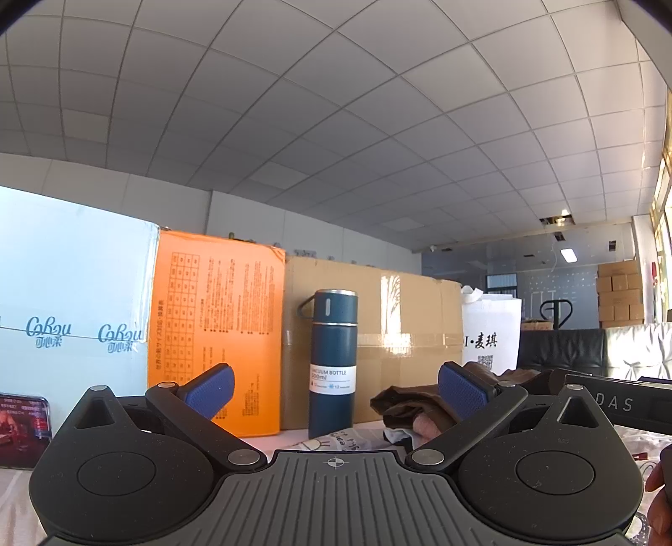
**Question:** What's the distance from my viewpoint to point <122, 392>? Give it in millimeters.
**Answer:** 264 mm.

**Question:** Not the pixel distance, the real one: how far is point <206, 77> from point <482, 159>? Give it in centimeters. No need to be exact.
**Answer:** 261 cm.

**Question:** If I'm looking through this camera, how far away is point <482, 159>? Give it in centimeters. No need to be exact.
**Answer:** 272 cm.

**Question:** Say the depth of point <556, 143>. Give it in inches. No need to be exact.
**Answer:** 84 in.

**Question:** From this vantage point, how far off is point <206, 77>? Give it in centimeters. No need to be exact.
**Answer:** 176 cm.

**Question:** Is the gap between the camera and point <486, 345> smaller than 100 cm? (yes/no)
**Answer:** Yes.

